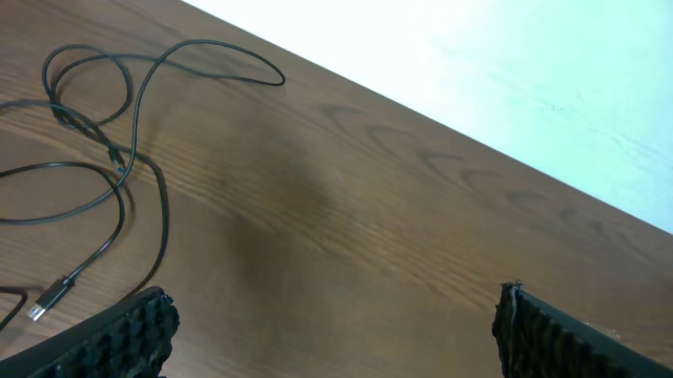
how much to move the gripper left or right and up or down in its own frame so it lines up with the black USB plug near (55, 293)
Move 0.296 meters left and 0.180 meters down.
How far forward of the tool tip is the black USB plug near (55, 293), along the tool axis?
Approximately 0.197 meters.
